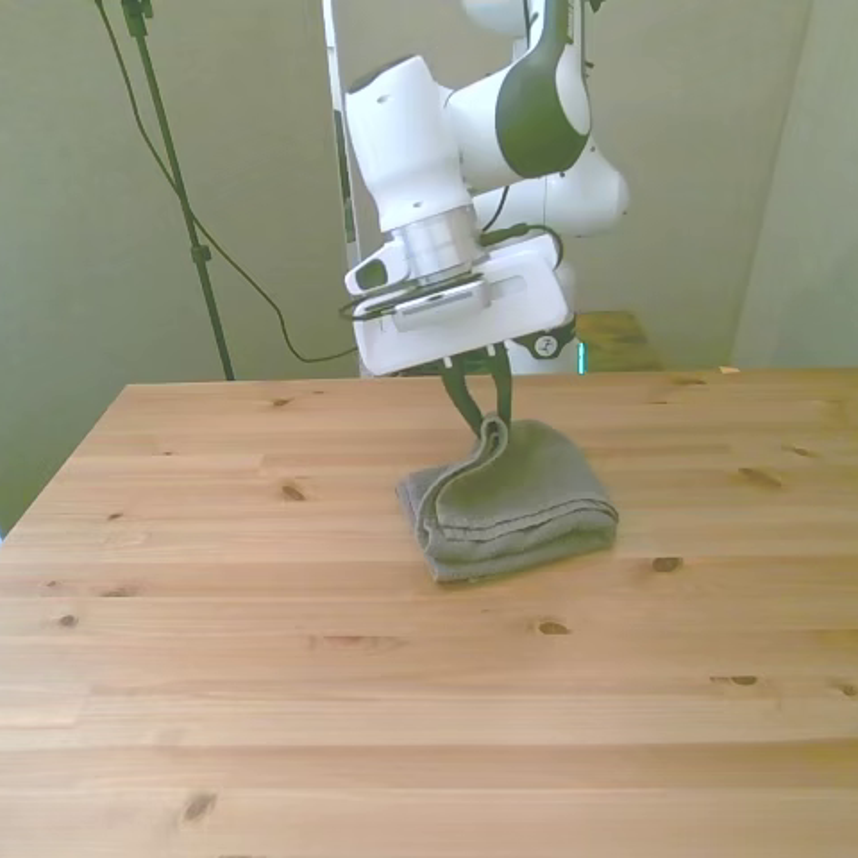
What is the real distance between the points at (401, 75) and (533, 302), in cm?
21.6
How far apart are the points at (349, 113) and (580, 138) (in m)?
0.196
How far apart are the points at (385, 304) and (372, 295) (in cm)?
1.4
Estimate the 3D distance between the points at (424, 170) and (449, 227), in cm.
5.0
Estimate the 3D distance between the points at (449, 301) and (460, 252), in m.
0.052
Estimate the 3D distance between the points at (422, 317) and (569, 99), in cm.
22.1
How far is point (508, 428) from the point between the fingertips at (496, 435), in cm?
2.1
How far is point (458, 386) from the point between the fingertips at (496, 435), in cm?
6.4
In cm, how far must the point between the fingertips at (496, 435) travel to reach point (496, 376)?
6.5
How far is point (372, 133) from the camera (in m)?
0.581
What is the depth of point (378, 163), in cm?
59.0
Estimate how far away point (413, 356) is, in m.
0.669
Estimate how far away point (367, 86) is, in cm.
57.4
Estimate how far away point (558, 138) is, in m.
0.594
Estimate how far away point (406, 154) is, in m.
0.580
